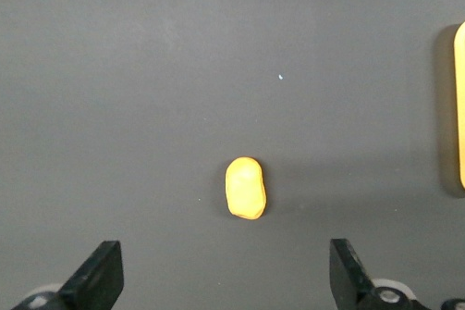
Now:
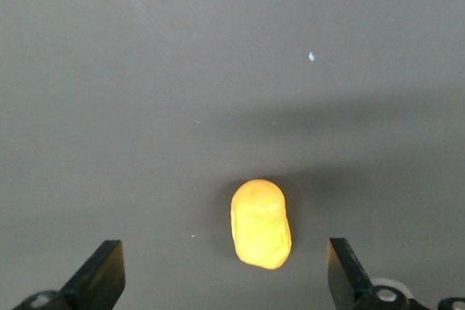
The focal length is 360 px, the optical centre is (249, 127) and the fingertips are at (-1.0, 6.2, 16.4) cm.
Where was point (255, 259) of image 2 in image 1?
[241, 210]
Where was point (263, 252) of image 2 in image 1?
[246, 205]
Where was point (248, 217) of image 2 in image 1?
[237, 180]
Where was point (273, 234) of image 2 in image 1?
[253, 192]
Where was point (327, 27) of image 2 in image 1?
[290, 58]
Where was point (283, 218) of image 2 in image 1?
[260, 182]
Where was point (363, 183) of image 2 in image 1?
[318, 165]
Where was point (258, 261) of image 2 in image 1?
[243, 212]
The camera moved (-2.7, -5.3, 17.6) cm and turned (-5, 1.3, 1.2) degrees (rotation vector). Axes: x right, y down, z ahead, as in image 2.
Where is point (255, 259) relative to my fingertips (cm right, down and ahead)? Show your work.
Match in image 1: (241, 210)
Lens distortion: small
Without the rotation = (241, 210) rotated by (5, -1.3, -1.2) degrees = (234, 178)
Disparity in y = 178 - 259 = -81 px
Pixels from centre = 178 - 127 = 51 px
Depth = (focal length · move down - pixels from centre · move ahead) / disparity = (360 · (-5.3) - 51 · 17.6) / (-81) = (-1908 - 897.6) / (-81) = -2805.6 / (-81) = 34.6 cm
Right of the camera = (x - centre x) · depth / focal length = (255 - 249) · 34.6 / 360 = 0.6 cm
Down from the camera = (y - centre y) · depth / focal length = (259 - 127) · 34.6 / 360 = 12.7 cm
From the fingertips = (right, down, depth) - fingertips = (0.6, 12.7, 34.6) - (-1.0, 6.2, 16.4) = (1.6, 6.5, 18.2) cm
Between the fingers? no
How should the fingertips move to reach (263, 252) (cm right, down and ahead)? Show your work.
Match in image 1: (246, 205)
Lens distortion: small
Without the rotation = (246, 205) rotated by (5, -1.3, -1.2) degrees = (239, 173)
Disparity in y = 173 - 252 = -79 px
Pixels from centre = 173 - 127 = 46 px
Depth = (focal length · move down - pixels from centre · move ahead) / disparity = (360 · (-5.3) - 46 · 17.6) / (-79) = (-1908 - 809.6) / (-79) = -2717.6 / (-79) = 34.4 cm
Right of the camera = (x - centre x) · depth / focal length = (263 - 249) · 34.4 / 360 = 1.3 cm
Down from the camera = (y - centre y) · depth / focal length = (252 - 127) · 34.4 / 360 = 11.9 cm
From the fingertips = (right, down, depth) - fingertips = (1.3, 11.9, 34.4) - (-1.0, 6.2, 16.4) = (2.3, 5.7, 18.0) cm
Between the fingers? no
